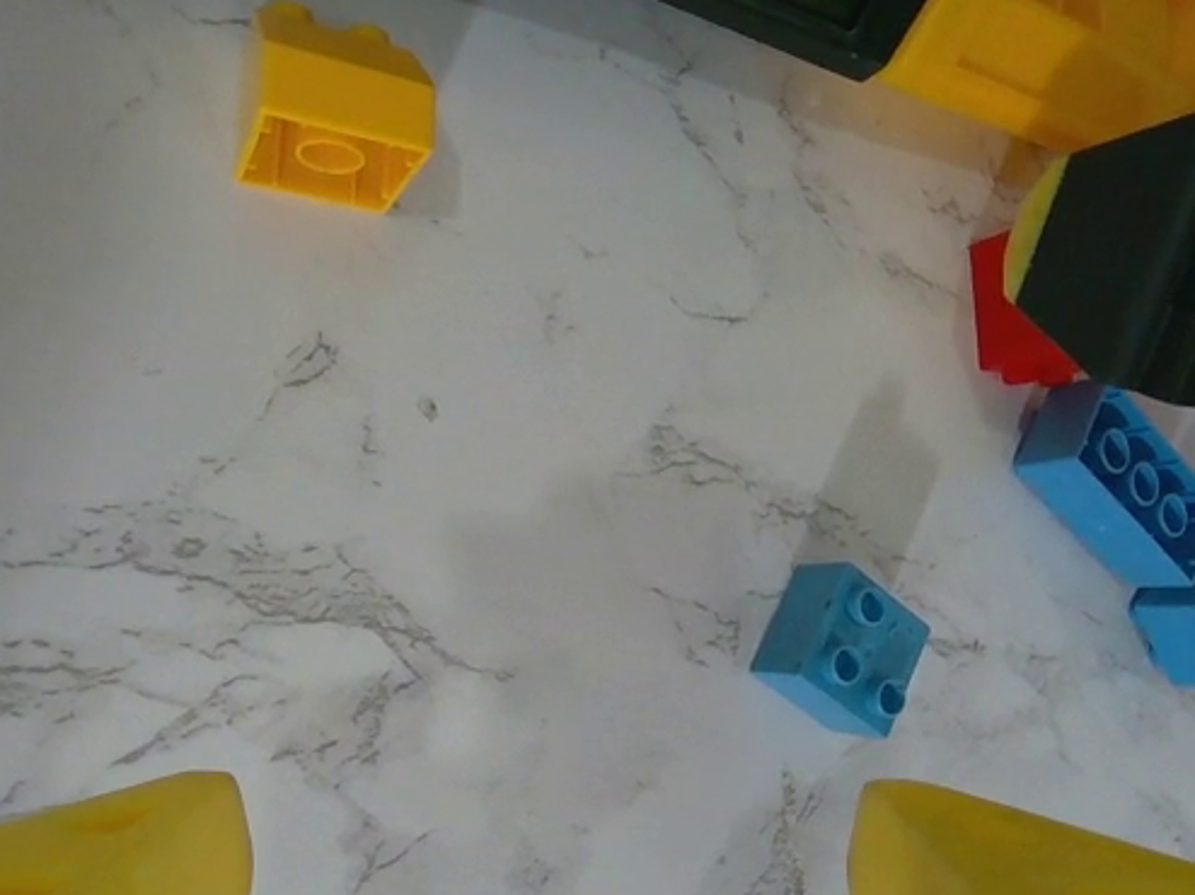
Spin the picture half a turn in its own plane. Which side of the yellow lego at (342,117) is the shorter blue lego at (843,644) on then, right or left? Return JSON.
Answer:
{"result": "left"}
Which direction should the red lego at (1019,351) be pushed, toward the camera or away from the camera, so it ends up the same distance from the lens as the yellow lego at (342,117)? Return JSON.
Answer:
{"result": "toward the camera"}
With the camera turned upside down around its lens axis, which side of the shorter blue lego at (843,644) would the yellow lego at (342,117) be on, right or left? Return JSON.
Answer:
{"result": "right"}
In a re-render with exponential distance fog, which would show weaker contrast, the red lego at (1019,351) or the yellow lego at (342,117)? Return JSON.
Answer:
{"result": "the red lego"}
